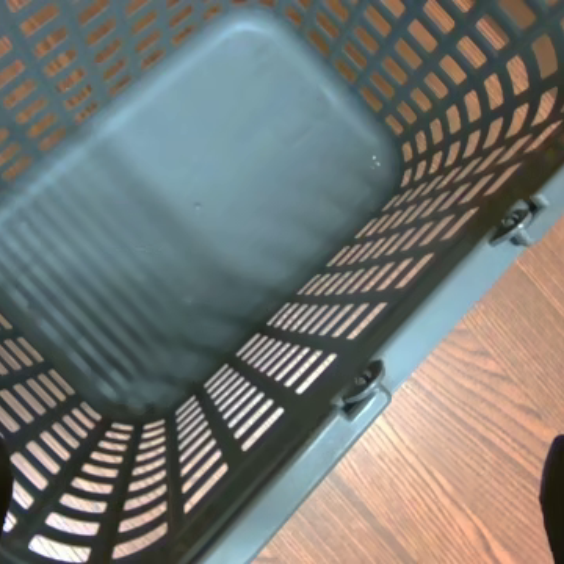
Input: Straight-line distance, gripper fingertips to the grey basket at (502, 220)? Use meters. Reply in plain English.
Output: roughly 0.181 m
